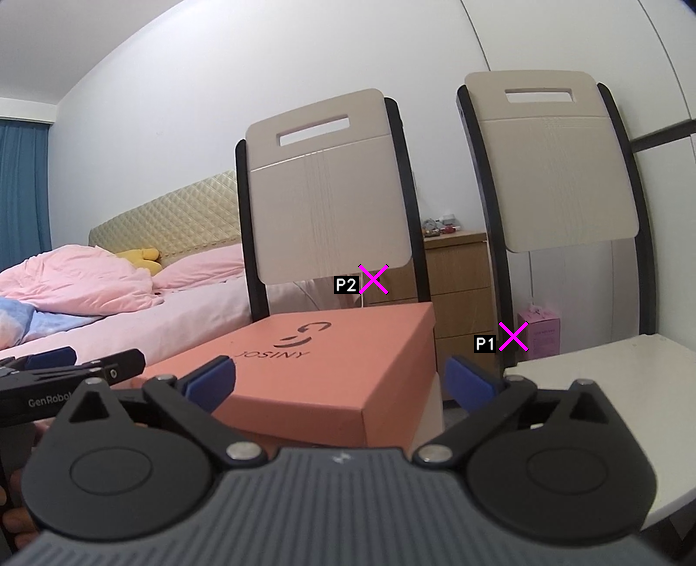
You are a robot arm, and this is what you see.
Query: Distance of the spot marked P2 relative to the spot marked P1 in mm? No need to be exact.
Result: They're about 550 millimeters apart.
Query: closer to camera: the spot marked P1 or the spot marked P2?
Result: It's the spot marked P1.
